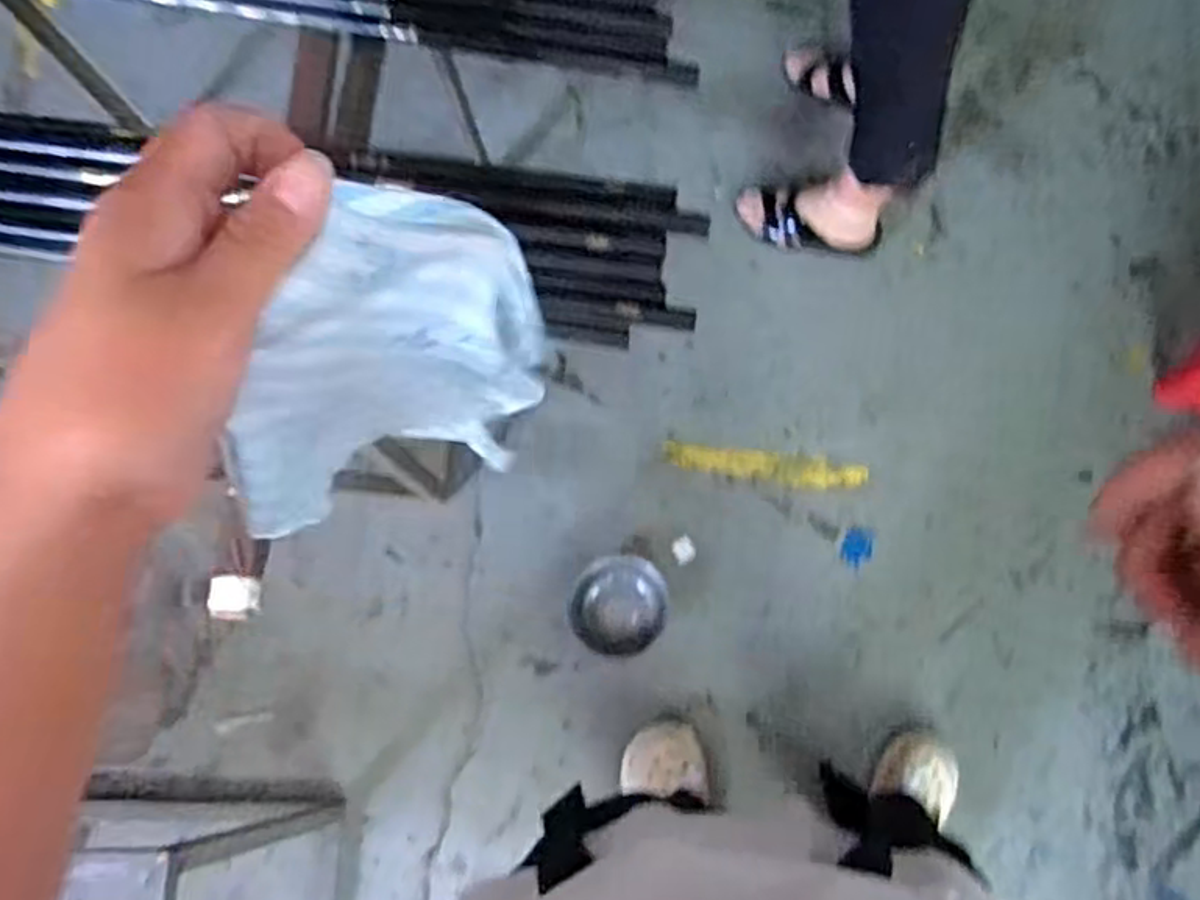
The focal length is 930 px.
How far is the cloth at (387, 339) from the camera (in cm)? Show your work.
Endpoints: (332, 191), (329, 511)
Physical span ≈ 12.3 cm
Span in the image = √((332 - 329)² + (511 - 191)²) = 320 px
Depth = focal length · physical span / span in the image = 930 · 12.3 / 320 = 35.7 cm
